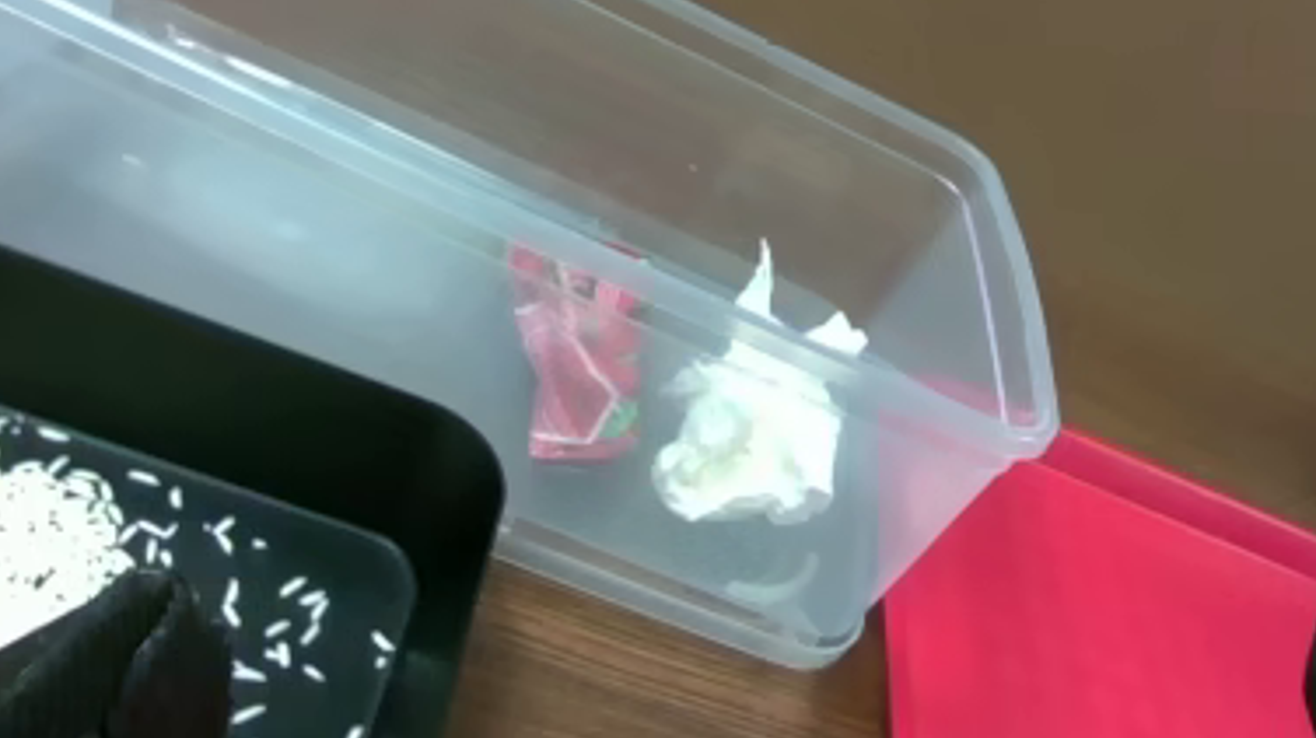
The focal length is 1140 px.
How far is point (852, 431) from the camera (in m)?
0.276
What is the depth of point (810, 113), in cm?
42.4
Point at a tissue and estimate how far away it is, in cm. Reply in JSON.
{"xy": [747, 466], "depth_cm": 28.7}
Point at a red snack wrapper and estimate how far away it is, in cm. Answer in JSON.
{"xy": [575, 313], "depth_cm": 26.4}
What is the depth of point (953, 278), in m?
0.399
